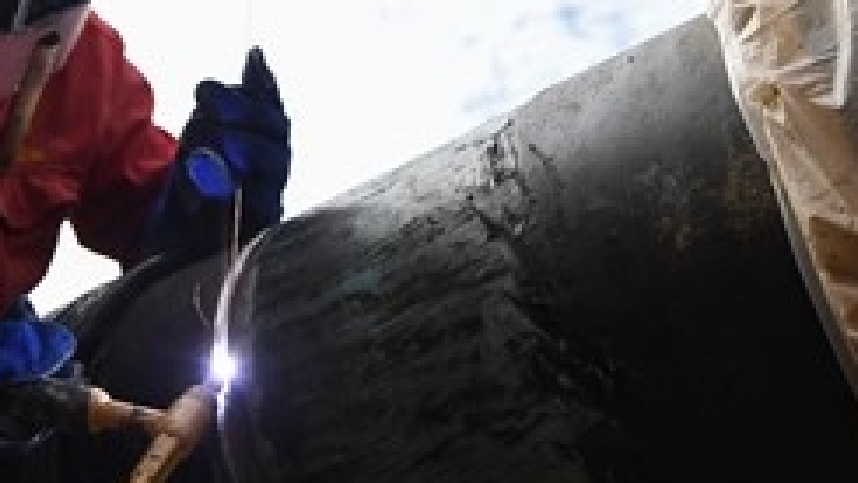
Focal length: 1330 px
- I'm wondering how far the welder's left glove @ (225,166) is from the spot at (68,124). (in m)
- 0.225 meters
- Need depth of the spot at (68,124) from the camera. (in m)
- 1.276 meters
- Would you say the welder's left glove @ (225,166) or the spot at (527,379) is farther from the camera?
- the welder's left glove @ (225,166)
- For this image, determine the depth of the spot at (838,134). (in m)
- 0.629 meters
